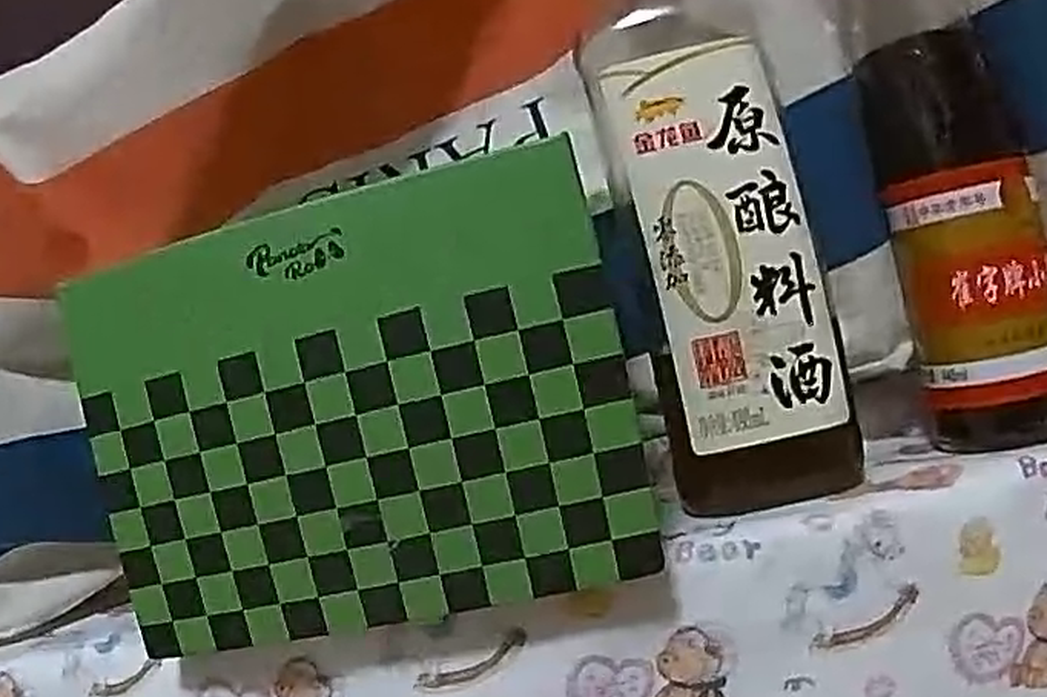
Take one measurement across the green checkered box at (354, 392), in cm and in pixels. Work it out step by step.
Actual span ≈ 13.2 cm
Edges: (306, 202), (413, 620)
Span in pixels = √((413 - 306)² + (620 - 202)²) = 431 px
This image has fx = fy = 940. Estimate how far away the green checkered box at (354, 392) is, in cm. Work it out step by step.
Depth = focal length × actual span / span in pixels = 940 × 13.2 / 431 = 28.8 cm
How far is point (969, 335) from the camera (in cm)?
28.8
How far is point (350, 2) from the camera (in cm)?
35.9
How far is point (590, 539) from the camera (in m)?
0.273
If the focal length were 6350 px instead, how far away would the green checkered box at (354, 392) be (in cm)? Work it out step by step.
Depth = focal length × actual span / span in pixels = 6350 × 13.2 / 431 = 194.5 cm
